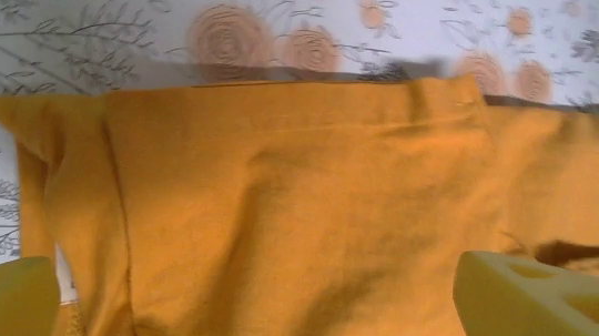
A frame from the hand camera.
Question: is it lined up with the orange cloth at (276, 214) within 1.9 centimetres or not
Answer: no

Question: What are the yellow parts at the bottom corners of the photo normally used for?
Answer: Gripping and picking things up.

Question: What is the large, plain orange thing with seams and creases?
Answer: A piece of fabric, possibly clothing.

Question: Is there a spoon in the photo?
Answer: No, there isn't.

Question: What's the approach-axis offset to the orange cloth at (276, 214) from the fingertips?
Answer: about 7.3 centimetres

